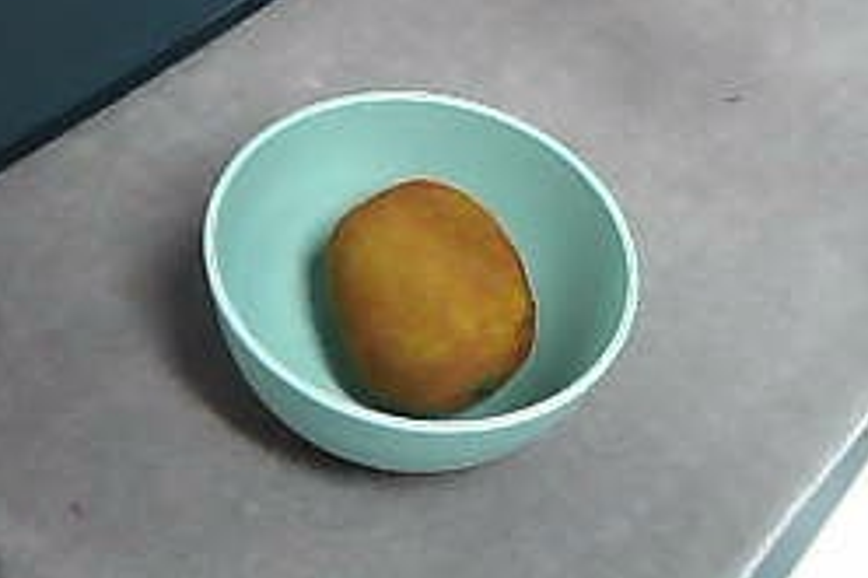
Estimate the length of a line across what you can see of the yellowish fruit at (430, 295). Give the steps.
True size ≈ 5.7 cm
Opposite edges: (338, 336), (521, 256)
Apparent size = √((521 − 338)² + (336 − 256)²) = 200 px
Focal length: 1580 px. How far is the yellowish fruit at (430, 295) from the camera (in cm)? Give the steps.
Distance = focal length × true size ÷ apparent size = 1580 × 5.7 ÷ 200 = 45.0 cm
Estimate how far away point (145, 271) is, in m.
0.481
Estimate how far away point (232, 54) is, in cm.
54.9
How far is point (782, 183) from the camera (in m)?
0.566
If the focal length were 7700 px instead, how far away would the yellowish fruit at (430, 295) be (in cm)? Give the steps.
Distance = focal length × true size ÷ apparent size = 7700 × 5.7 ÷ 200 = 219.4 cm
